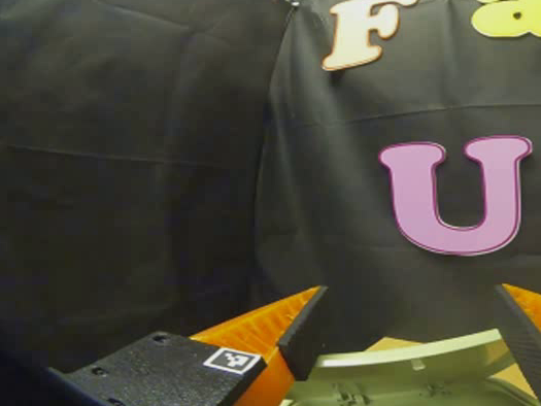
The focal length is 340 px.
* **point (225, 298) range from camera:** 33.5 inches
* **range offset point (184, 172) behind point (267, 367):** 26.6 inches
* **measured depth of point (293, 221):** 34.9 inches
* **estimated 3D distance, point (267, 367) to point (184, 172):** 28.3 inches
